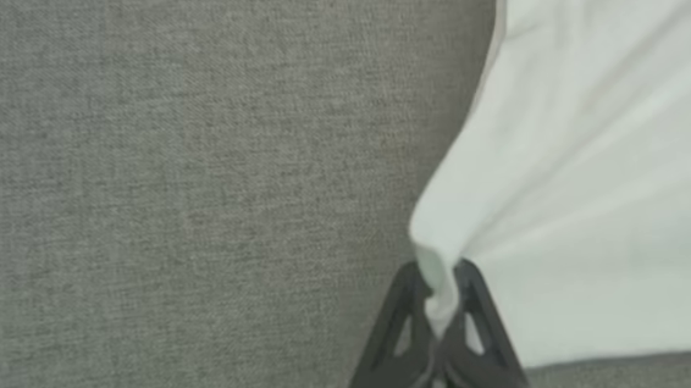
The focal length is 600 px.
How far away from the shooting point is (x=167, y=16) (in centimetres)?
17.5

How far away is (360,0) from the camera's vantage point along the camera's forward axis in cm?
17.9

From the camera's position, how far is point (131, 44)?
0.17 meters

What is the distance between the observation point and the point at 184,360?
15.3 centimetres

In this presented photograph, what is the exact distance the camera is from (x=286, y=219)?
162 millimetres

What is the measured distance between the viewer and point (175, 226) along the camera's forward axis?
0.526 feet

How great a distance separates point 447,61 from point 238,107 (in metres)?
0.06

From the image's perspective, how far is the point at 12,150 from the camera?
16.3cm

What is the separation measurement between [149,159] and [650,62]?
0.13 meters

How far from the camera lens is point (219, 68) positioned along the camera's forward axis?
172 mm

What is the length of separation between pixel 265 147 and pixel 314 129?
0.01 metres

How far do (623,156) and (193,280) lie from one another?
0.369 feet

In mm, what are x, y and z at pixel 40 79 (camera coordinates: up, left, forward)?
(30, 80, 169)

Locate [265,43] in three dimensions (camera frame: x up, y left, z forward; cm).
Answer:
(4.2, 2.2, 17.4)

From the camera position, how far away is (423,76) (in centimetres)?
17.4

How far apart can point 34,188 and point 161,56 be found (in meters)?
0.05

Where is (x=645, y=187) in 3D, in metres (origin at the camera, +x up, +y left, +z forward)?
(0.002, -0.073, 0.139)

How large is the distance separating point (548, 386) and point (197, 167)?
0.11m
